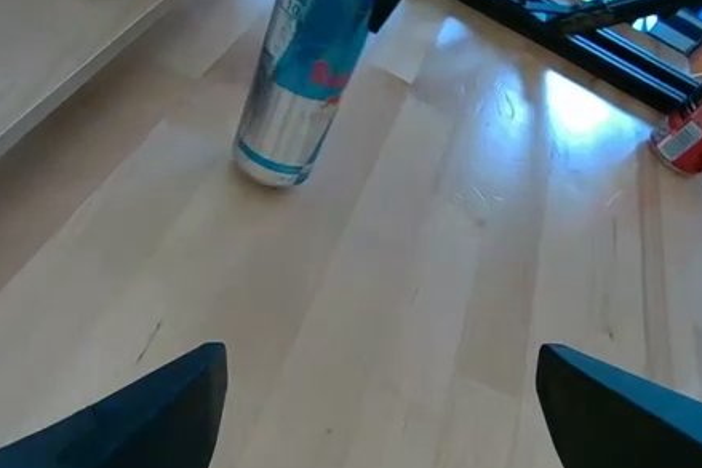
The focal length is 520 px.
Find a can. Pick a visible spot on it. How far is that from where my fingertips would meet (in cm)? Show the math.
Where the fingertips would meet: pixel (380, 364), depth ≈ 11.0 cm
Can: pixel (293, 93), depth ≈ 27.4 cm
Ahead = object depth - fingertip depth = 27.4 - 11.0 = 16.4 cm
Right of the fingertips ≈ -3.1 cm
Down from the fingertips ≈ -11.5 cm
Total distance = √(ahead² + right² + down²) = √(16.4² + (-3.1)² + (-11.5)²) = 20.3 cm
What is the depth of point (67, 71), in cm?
27.3
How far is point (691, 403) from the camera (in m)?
0.076
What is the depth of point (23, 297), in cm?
24.9
